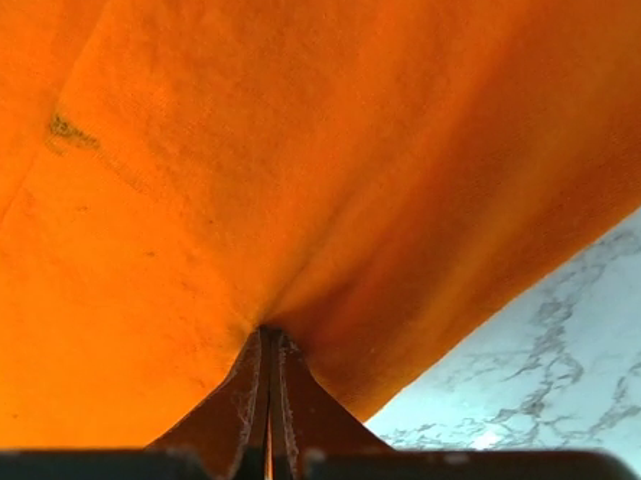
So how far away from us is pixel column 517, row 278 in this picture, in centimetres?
Depth: 12.1 cm.
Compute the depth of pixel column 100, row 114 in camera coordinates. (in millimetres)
121 mm, roughly.
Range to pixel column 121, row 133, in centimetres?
About 12.1 cm from the camera.
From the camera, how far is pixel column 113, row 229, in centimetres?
13.4 cm.
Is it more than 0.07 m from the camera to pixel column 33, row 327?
Yes.
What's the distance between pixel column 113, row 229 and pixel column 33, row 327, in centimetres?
Around 5.0 cm, point to point.
